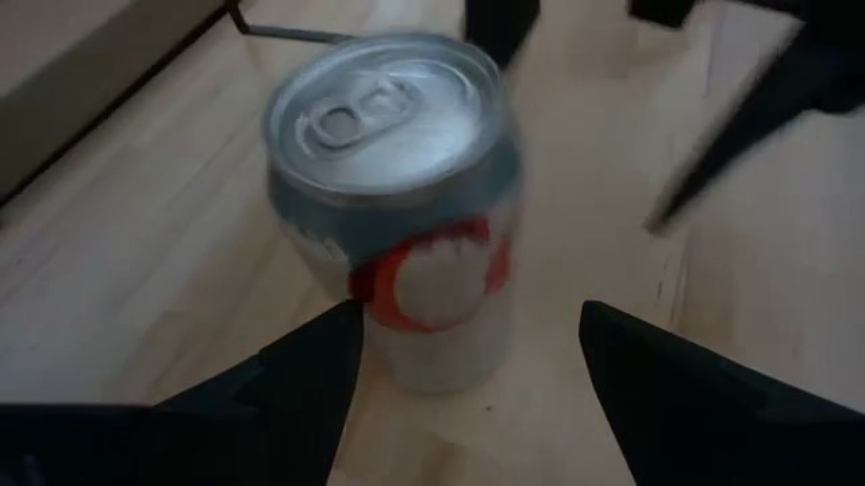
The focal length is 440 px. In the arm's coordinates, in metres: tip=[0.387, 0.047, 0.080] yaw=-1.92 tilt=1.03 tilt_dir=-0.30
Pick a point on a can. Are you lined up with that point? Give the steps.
Can: pixel (399, 203)
Going straight down, the gripper lands at: (478, 423)
Gap right in the image ≈ -0.015 m
Gap up in the image ≈ 0.009 m
Image right, in the arm's axes = (cos(yaw), sin(yaw)) = (cos(-1.92), sin(-1.92)) = (-0.342, -0.940)
Image up, in the arm's axes = (-sin(yaw), cos(yaw)) = (0.940, -0.342)
Move = gap right * image right + gap up * image up = -0.015 * (-0.342, -0.940) + 0.009 * (0.940, -0.342) = (0.014, 0.011) m
Target = tip + move = (0.387, 0.047) + (0.014, 0.011) = (0.401, 0.058) m
Length of the move = sqrt(0.014^2 + 0.011^2) = 0.018 m
Lined up (within 0.02 m)? 0.018 < 0.02, so yes
